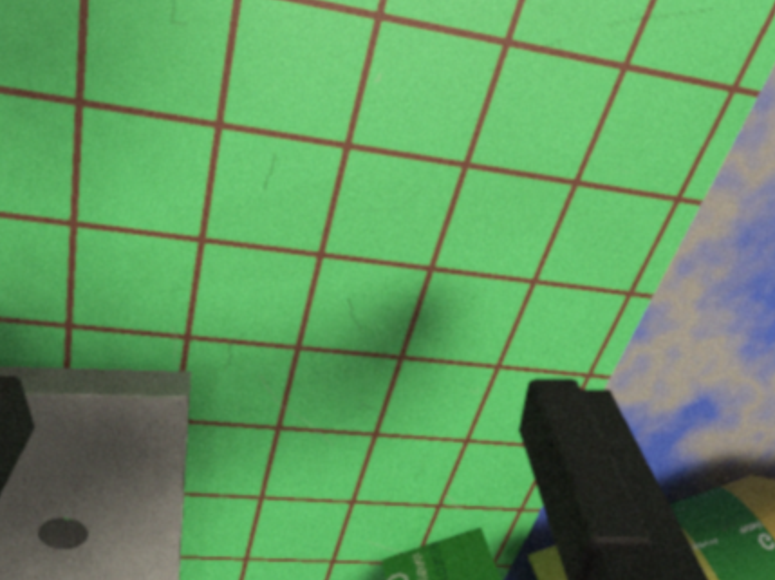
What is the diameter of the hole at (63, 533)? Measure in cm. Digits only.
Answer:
1.3
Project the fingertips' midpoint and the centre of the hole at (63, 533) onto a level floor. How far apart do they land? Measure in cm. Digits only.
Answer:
9.1
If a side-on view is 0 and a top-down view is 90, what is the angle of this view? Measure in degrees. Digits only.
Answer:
54
